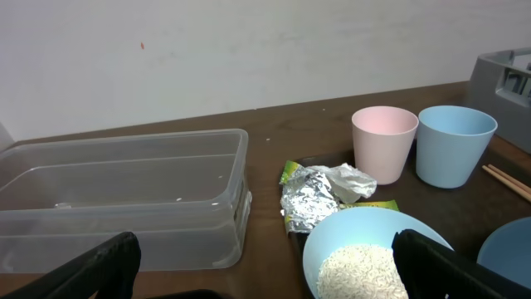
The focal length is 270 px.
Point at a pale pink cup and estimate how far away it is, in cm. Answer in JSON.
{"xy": [384, 124], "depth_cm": 35.6}
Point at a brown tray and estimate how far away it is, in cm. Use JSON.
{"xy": [465, 211], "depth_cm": 30.1}
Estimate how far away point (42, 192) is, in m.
0.38
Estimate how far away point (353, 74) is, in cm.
59.3
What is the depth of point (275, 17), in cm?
52.6
